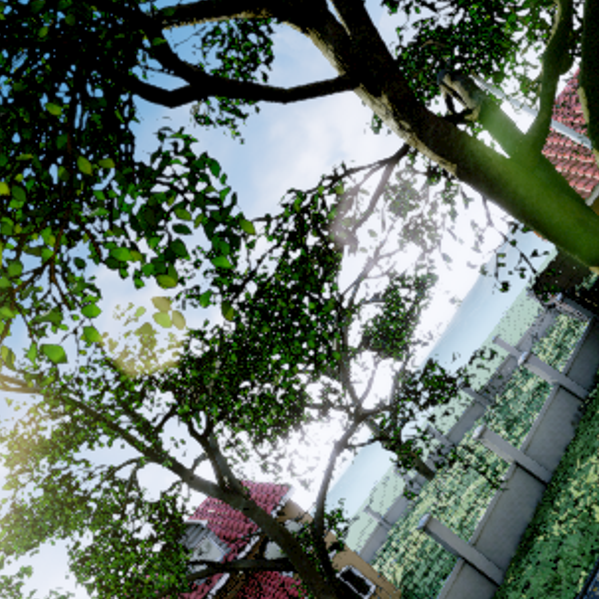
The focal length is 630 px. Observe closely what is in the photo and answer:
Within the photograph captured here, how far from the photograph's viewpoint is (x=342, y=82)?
20.1 feet

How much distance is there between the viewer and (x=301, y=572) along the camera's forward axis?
1474 cm

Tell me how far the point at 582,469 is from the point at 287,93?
15907 mm

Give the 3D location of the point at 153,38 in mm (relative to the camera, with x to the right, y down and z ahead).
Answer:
(-1162, -2056, 4829)

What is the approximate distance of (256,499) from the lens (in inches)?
1157

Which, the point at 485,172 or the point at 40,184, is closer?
the point at 40,184

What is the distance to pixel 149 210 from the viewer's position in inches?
157

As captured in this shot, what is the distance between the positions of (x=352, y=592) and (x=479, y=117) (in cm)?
2450

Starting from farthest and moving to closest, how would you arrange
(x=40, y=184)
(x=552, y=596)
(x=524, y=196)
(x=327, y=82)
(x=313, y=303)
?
(x=552, y=596), (x=313, y=303), (x=327, y=82), (x=524, y=196), (x=40, y=184)

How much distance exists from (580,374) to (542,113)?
1930 centimetres

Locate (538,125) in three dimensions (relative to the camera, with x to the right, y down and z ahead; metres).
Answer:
(2.08, -1.55, 5.74)

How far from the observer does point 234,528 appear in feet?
92.8

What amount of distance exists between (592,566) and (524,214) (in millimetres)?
11116

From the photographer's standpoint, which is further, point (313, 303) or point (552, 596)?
point (552, 596)

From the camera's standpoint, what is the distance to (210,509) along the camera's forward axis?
3121 centimetres

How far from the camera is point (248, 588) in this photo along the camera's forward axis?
26.0 meters

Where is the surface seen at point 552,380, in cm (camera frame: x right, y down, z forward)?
(857, 272, 2261)

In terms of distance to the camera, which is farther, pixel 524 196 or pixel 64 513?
pixel 64 513

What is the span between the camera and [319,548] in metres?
15.3

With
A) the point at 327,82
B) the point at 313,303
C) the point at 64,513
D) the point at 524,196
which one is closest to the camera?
the point at 524,196

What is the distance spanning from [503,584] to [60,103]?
17.5 meters

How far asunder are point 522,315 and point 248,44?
64208 millimetres

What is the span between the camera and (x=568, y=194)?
596 cm
